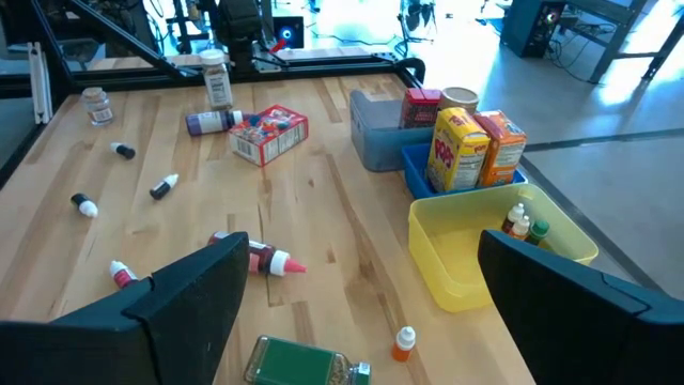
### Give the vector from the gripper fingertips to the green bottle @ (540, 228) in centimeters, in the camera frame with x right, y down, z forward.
22.7, 2.6, 29.7

